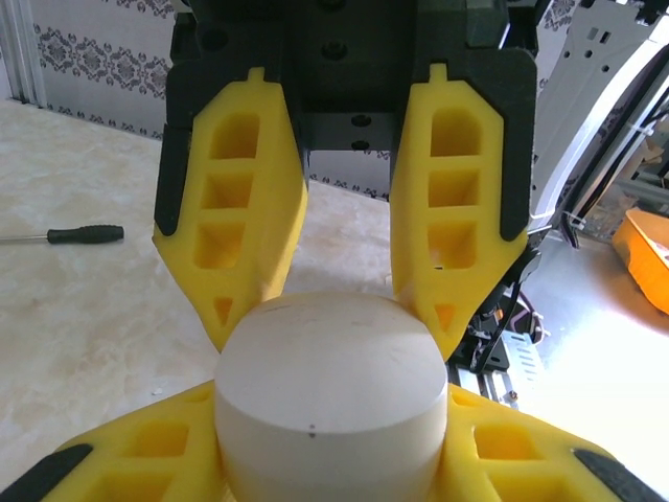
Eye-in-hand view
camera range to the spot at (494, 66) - 8.6 cm
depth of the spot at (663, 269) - 61.9 cm
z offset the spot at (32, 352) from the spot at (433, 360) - 26.9 cm
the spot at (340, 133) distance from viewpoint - 13.7 cm
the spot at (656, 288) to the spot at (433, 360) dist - 74.0 cm
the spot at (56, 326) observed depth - 36.6 cm
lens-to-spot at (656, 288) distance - 62.7 cm
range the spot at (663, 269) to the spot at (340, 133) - 70.3 cm
